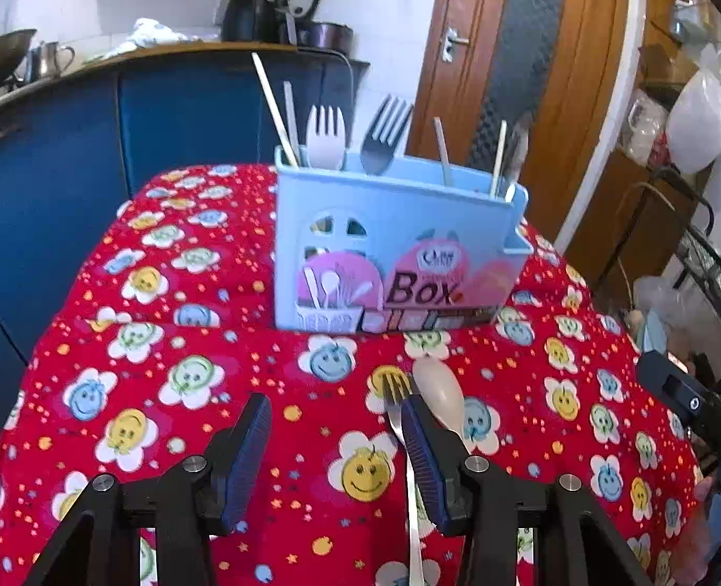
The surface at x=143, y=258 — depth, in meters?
0.244 meters
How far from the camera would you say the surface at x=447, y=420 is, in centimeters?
17.5 centimeters
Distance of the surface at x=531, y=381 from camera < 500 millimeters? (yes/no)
yes
